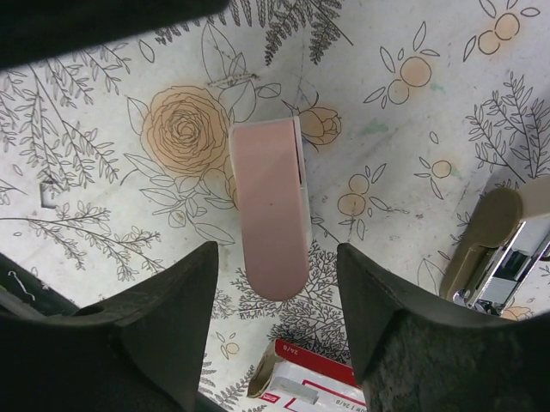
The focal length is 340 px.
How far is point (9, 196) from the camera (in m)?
0.160
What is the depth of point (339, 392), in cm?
16.7
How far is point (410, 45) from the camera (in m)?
0.133
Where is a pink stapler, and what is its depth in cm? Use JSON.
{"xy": [266, 150], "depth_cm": 11.1}
